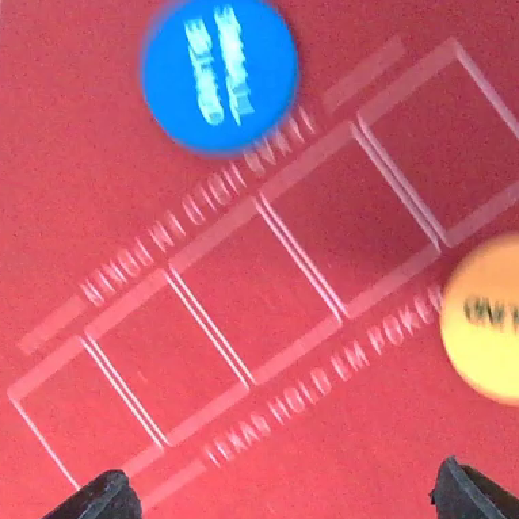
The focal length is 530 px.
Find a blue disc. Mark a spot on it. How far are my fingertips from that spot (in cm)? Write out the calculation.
Where the fingertips would meet: pixel (288, 496), depth ≈ 9.6 cm
Blue disc: pixel (218, 68), depth ≈ 16.0 cm
Ahead = object depth - fingertip depth = 16.0 - 9.6 = 6.4 cm
Right of the fingertips ≈ -2.1 cm
Down from the fingertips ≈ -10.7 cm
Distance = √(ahead² + right² + down²) = √(6.4² + (-2.1)² + (-10.7)²) = 12.6 cm
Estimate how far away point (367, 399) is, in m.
0.17
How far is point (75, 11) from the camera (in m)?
0.17
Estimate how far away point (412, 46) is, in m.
0.15
